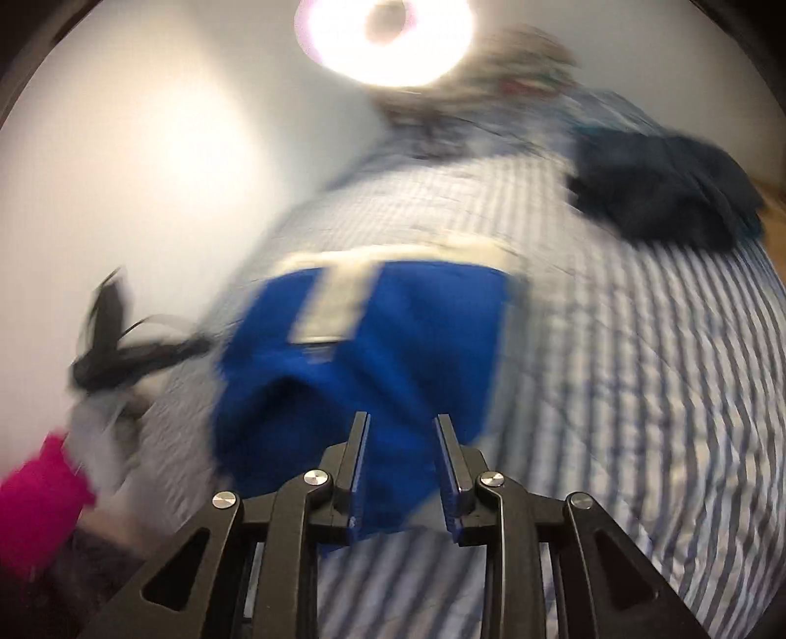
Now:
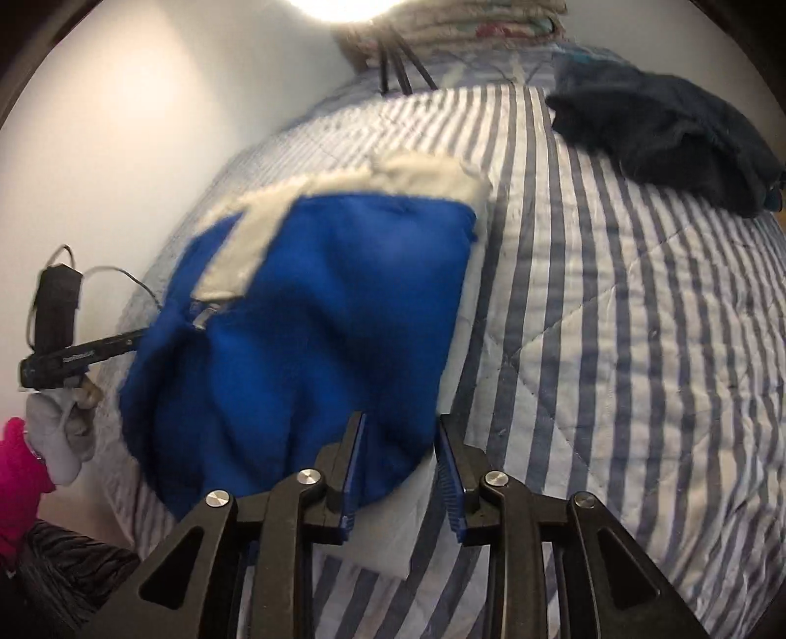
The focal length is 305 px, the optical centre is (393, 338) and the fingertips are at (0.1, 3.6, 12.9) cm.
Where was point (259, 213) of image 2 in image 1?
[339, 272]
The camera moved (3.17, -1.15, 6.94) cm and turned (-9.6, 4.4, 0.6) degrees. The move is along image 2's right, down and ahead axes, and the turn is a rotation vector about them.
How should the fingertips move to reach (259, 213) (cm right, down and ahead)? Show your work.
Match in image 1: (339, 272)
Lens distortion: too large to triangulate
Depth by eye ~ 19.9 cm
Right of the camera ~ -10.1 cm
Down from the camera ~ -9.4 cm
From the fingertips = (right, down, depth) - fingertips = (-10.1, -9.4, 19.9) - (0.1, 3.6, 12.9) = (-10.2, -13.0, 7.0) cm
Would closing now pinch that exact spot? no
